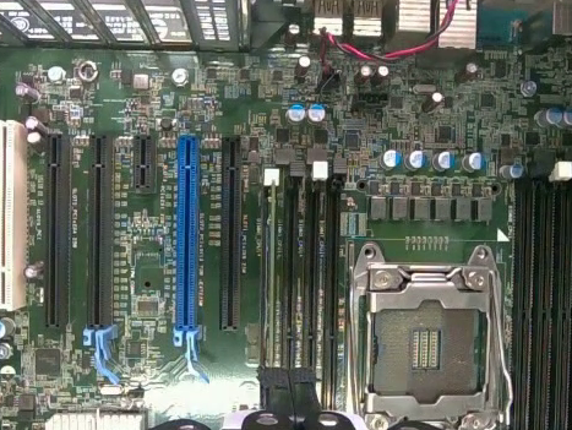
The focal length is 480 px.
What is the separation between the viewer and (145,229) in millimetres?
228

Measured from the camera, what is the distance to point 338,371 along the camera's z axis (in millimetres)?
232

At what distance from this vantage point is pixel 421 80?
0.240 m

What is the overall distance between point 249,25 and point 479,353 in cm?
18.8

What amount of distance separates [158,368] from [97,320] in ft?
0.121

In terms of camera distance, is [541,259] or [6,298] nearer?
[6,298]

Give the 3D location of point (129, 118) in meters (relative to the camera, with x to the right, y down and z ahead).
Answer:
(-0.075, -0.046, 0.228)

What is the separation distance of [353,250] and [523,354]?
0.098 metres

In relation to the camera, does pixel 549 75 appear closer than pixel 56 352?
No

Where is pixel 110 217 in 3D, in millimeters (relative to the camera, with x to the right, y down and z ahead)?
(-83, 1, 224)

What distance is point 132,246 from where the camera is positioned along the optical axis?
22.7 centimetres

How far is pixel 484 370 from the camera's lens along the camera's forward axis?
23.4cm

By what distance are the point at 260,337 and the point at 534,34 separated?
0.640ft

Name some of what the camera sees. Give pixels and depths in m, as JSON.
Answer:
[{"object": "empty processor socket", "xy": [434, 343], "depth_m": 0.235}, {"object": "motherboard", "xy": [120, 93], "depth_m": 0.228}]

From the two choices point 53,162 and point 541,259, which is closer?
point 53,162

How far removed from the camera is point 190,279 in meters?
0.220

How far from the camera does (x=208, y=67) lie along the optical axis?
0.232m

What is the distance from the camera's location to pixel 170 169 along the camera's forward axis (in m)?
0.229
